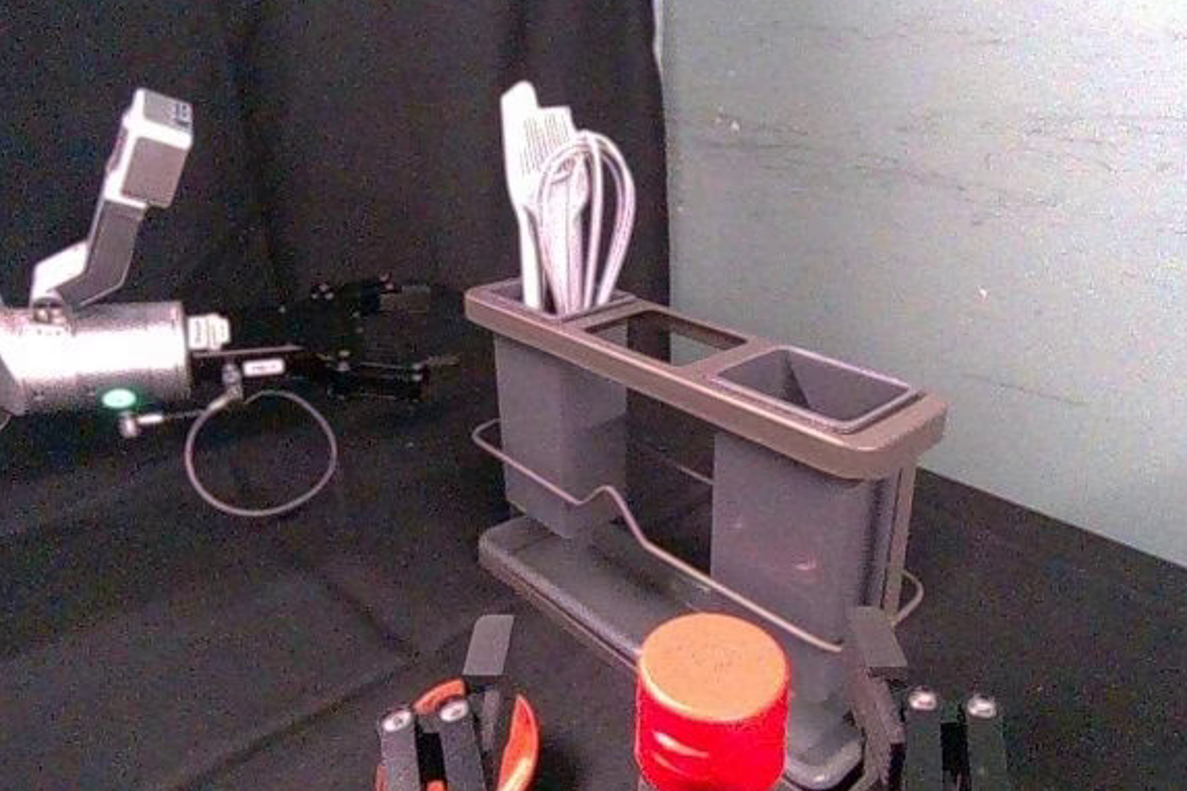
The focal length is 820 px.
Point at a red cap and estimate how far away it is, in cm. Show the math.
Pixel: (711, 696)
Opposite edges: (639, 708), (786, 708)
Span in the image = 786 - 639 = 147 px
Physical span ≈ 2.7 cm
Depth = focal length × physical span / span in the image = 820 × 2.7 / 147 = 15.1 cm
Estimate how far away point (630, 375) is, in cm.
33.1
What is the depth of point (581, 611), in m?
0.406
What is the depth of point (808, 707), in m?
0.337
